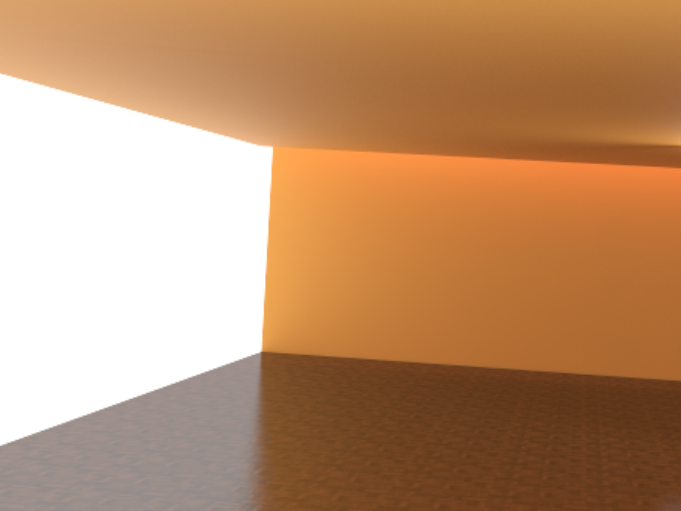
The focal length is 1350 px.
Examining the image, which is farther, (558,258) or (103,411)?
(558,258)

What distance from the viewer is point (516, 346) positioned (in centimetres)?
1108

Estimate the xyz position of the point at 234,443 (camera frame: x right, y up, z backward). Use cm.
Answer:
(-53, -94, -677)

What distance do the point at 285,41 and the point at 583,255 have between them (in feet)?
22.8

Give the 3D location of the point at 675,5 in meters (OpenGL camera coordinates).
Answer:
(0.82, 0.61, -3.24)

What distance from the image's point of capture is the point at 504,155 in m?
10.2

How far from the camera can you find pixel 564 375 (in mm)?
10828

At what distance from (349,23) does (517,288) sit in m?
7.37

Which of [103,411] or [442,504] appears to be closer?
[442,504]

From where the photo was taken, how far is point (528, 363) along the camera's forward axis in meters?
11.1

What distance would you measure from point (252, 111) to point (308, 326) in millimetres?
4217

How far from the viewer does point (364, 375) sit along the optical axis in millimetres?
10091

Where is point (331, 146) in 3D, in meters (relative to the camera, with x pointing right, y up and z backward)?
(-0.07, 0.84, -10.37)

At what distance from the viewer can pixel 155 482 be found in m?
5.70

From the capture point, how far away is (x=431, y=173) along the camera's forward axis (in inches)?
440

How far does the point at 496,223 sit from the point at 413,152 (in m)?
1.08

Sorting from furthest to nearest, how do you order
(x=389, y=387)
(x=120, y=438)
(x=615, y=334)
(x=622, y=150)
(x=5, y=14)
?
1. (x=615, y=334)
2. (x=389, y=387)
3. (x=622, y=150)
4. (x=120, y=438)
5. (x=5, y=14)

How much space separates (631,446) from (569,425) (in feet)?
2.41

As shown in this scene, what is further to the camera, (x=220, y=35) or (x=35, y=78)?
(x=35, y=78)

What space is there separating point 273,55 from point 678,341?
689cm

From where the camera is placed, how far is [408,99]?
613cm

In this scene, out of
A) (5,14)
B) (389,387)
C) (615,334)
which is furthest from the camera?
(615,334)

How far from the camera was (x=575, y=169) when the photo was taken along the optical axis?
11.0m
